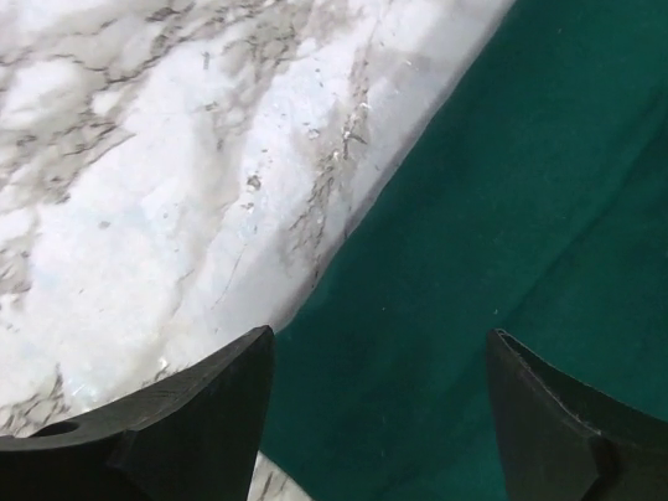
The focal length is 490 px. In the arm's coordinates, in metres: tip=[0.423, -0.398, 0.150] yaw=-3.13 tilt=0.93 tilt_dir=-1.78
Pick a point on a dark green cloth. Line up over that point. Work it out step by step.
Dark green cloth: pixel (590, 205)
Going straight down, the gripper lands at: (348, 327)
Error right in the image ~ 0.106 m
Error up in the image ~ 0.053 m
Image right, in the arm's axes = (cos(yaw), sin(yaw)) = (cos(-3.13), sin(-3.13)) = (-1.000, -0.012)
Image up, in the arm's axes = (-sin(yaw), cos(yaw)) = (0.012, -1.000)
Move = error right * image right + error up * image up = 0.106 * (-1.000, -0.012) + 0.053 * (0.012, -1.000) = (-0.105, -0.054) m
New position = tip + move = (0.423, -0.398) + (-0.105, -0.054) = (0.318, -0.452) m
Length of the move = sqrt((-0.105)**2 + (-0.054)**2) = 0.118 m
Already lined up (within 0.02 m)? 0.118 >= 0.02, so no
